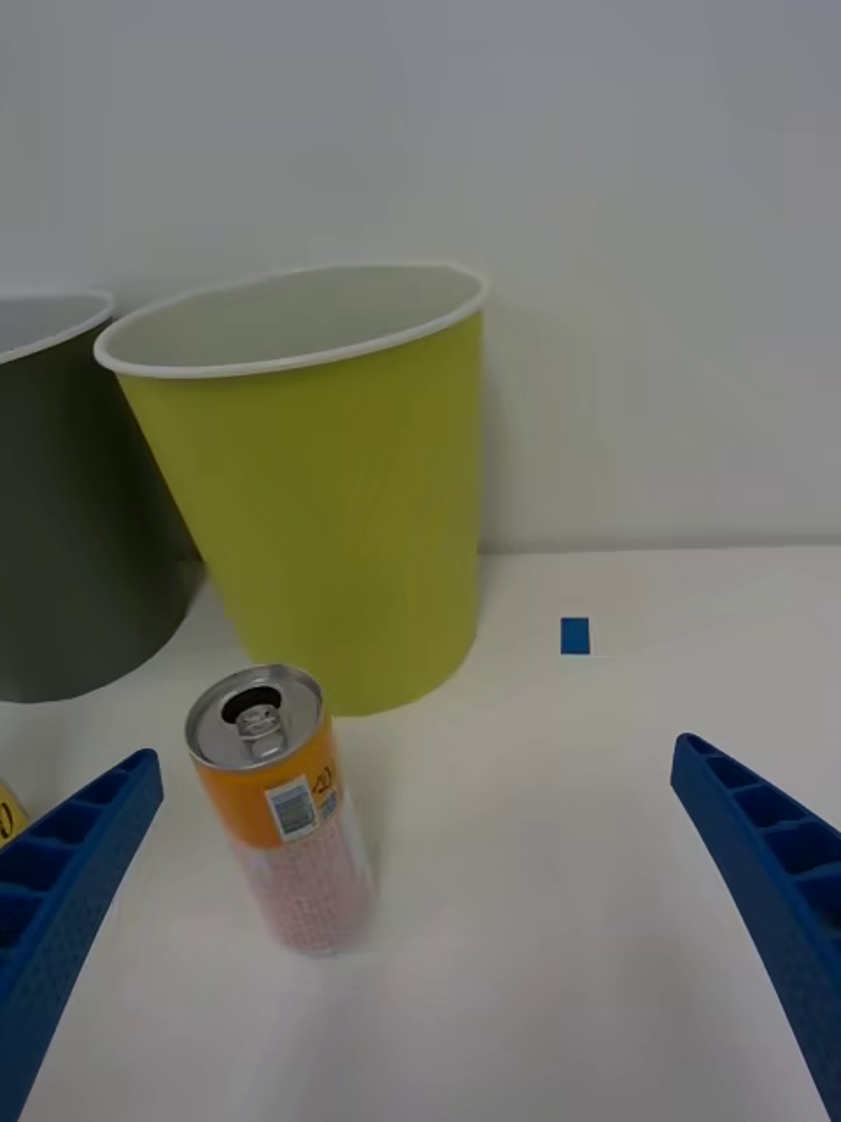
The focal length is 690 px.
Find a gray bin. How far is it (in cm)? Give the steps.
Pixel: (91, 554)
Endpoints: (94, 293), (94, 688)
Size in pixels = 688 − 293 = 395 px
True size ≈ 26.5 cm
Depth = focal length × true size / size in pixels = 690 × 26.5 / 395 = 46.3 cm
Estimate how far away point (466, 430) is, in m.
0.363
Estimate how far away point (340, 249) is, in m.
0.437
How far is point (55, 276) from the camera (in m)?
0.465
